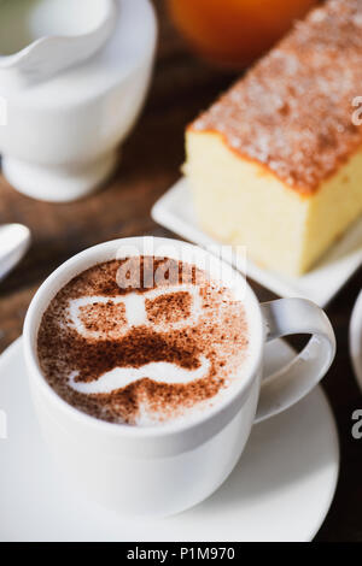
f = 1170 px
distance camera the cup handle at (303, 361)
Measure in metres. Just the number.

0.455

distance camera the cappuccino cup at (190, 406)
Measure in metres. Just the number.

0.410

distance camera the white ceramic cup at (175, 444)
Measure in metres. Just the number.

0.403

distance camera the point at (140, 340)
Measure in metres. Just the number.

0.426

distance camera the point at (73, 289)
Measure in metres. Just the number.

0.438

